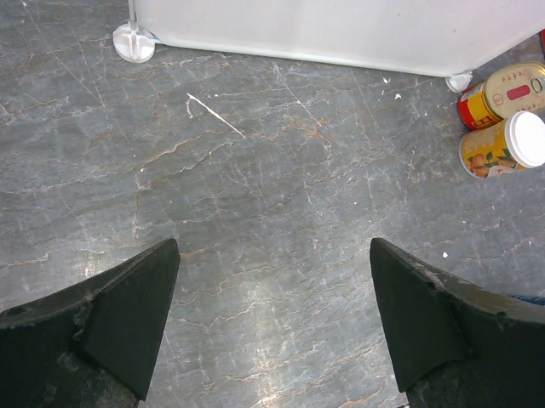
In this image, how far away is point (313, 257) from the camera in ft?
1.108

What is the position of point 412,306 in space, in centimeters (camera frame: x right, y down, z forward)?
(4.1, 3.1, 10.0)

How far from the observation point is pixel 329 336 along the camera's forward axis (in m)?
0.330

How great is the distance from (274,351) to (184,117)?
236mm

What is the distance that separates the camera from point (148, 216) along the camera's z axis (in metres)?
0.290

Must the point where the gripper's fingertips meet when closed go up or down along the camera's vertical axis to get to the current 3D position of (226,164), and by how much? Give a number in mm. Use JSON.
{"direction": "up", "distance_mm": 57}

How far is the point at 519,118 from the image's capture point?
37.3 centimetres

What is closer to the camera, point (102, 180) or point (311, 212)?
point (102, 180)

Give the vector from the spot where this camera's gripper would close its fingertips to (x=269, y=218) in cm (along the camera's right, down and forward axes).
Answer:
(-0.6, -0.5, 17.9)

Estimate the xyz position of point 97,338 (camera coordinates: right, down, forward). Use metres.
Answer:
(-0.045, 0.034, 0.083)

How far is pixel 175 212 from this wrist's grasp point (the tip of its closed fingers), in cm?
17.4

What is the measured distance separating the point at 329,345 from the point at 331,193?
0.155 metres

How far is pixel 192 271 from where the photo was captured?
29.5 cm

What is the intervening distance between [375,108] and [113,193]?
0.299m

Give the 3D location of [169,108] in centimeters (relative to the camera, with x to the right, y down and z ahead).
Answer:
(-10.1, -8.9, 31.1)

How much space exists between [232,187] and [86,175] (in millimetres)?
125

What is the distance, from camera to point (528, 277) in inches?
17.43

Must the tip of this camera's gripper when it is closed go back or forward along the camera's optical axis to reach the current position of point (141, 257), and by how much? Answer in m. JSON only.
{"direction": "back", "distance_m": 0.030}

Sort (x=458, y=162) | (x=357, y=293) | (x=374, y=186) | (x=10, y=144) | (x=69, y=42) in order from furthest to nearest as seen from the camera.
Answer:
(x=458, y=162)
(x=374, y=186)
(x=357, y=293)
(x=69, y=42)
(x=10, y=144)

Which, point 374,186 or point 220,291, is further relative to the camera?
point 374,186

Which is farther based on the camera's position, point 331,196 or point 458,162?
point 458,162

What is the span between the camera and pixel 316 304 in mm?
331

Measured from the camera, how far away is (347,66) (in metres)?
0.391

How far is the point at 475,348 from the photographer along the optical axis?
0.225 ft

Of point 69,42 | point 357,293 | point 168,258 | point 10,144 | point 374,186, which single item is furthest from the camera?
point 374,186

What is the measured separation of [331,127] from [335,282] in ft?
0.551

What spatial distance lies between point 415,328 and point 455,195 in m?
0.373
